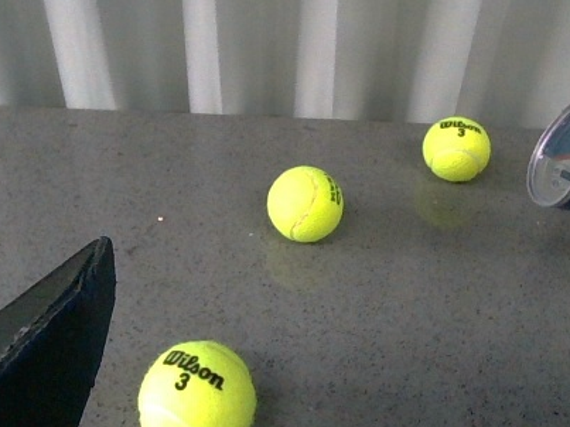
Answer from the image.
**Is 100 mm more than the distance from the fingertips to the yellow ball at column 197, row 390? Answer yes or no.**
no

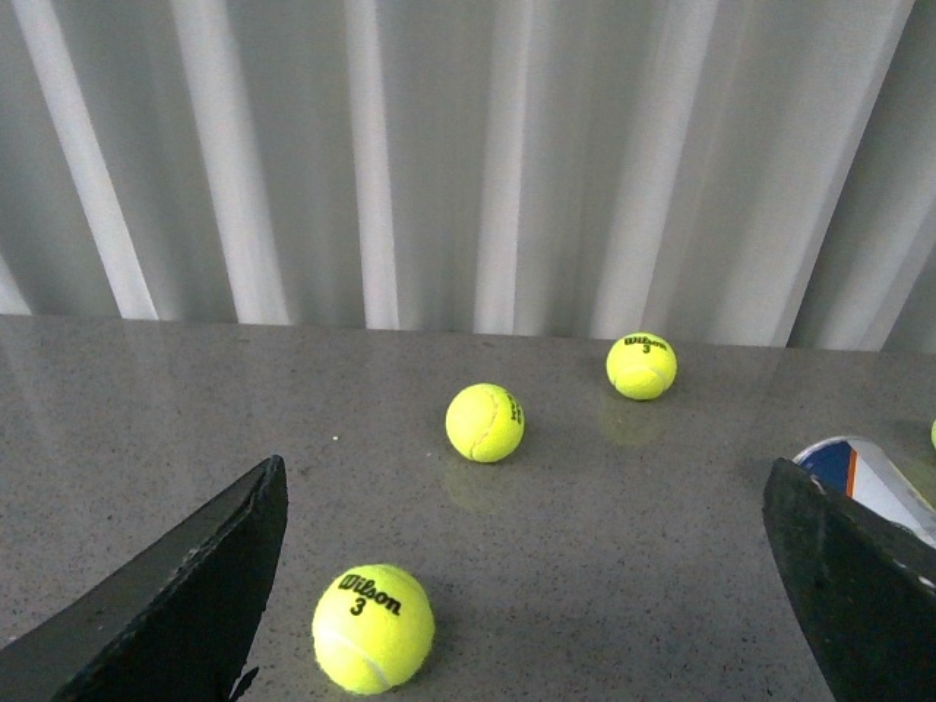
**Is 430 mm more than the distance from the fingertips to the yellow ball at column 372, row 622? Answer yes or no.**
yes

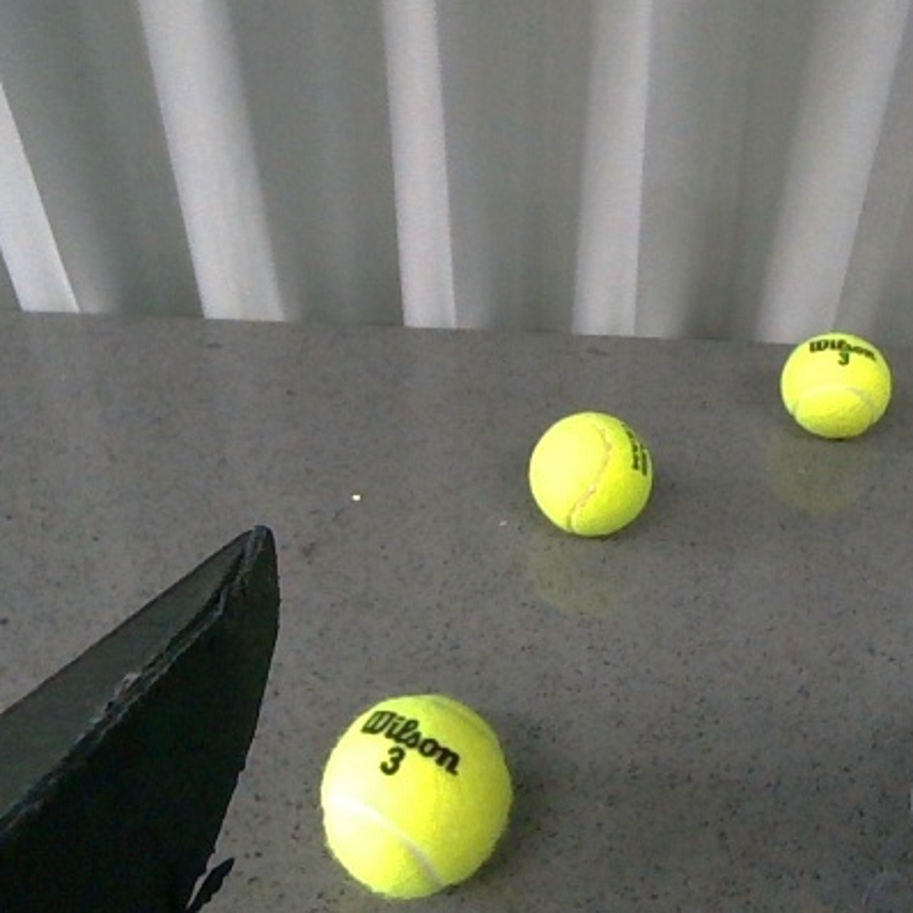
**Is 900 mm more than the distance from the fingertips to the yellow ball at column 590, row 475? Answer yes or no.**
yes

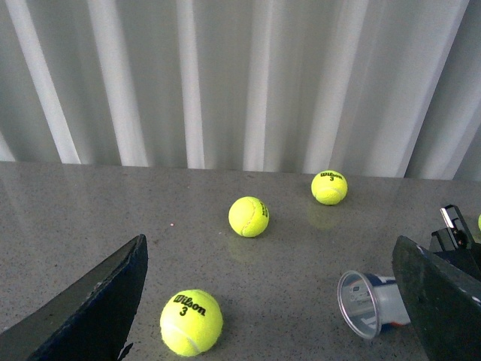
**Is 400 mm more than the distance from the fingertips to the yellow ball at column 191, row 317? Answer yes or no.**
yes

